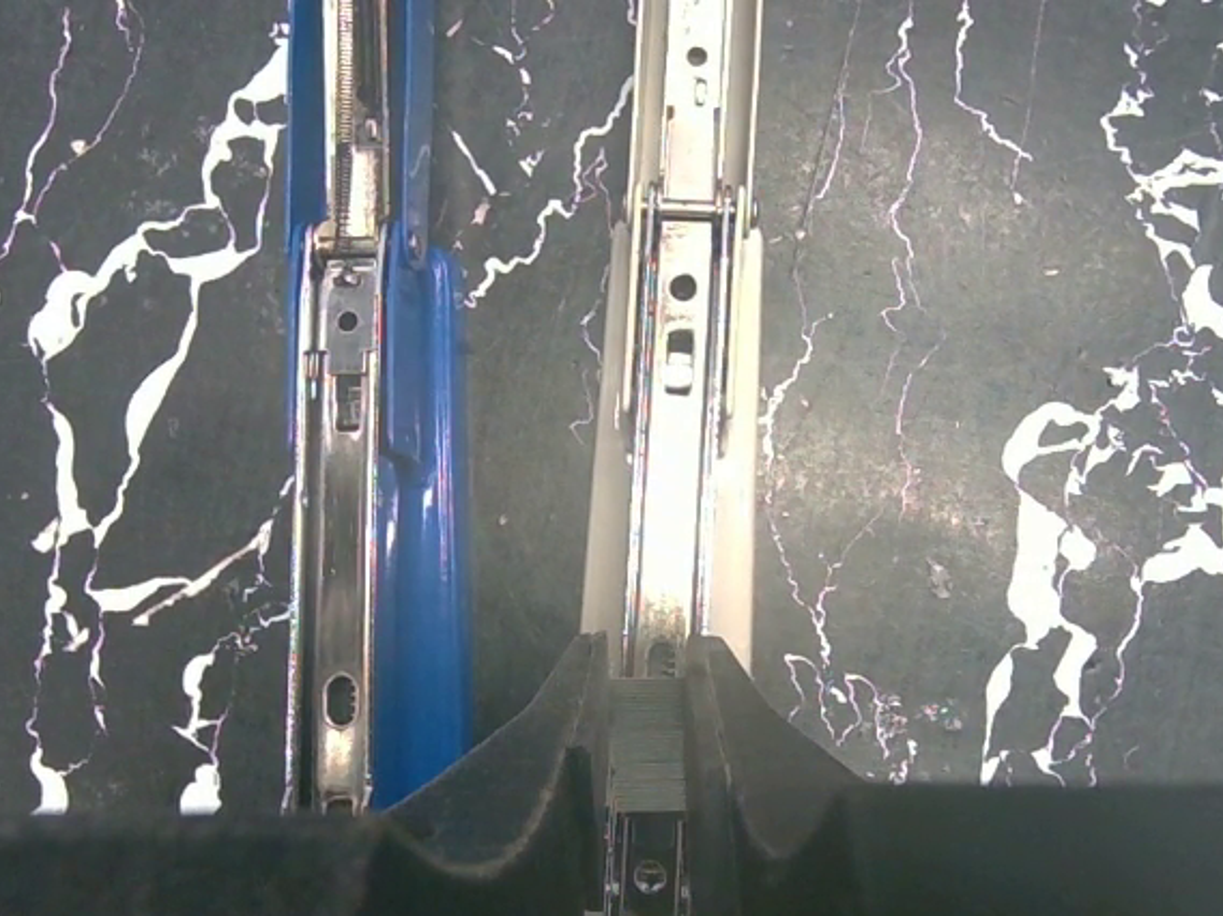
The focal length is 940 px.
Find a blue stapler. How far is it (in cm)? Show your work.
Pixel: (379, 592)
Edges: (291, 406), (463, 406)
Span in pixels = 463 − 291 = 172 px
True span ≈ 3.4 cm
Depth = focal length × true span / span in pixels = 940 × 3.4 / 172 = 18.6 cm
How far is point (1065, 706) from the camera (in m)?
0.19
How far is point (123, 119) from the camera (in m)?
0.21
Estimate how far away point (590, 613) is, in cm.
19.5
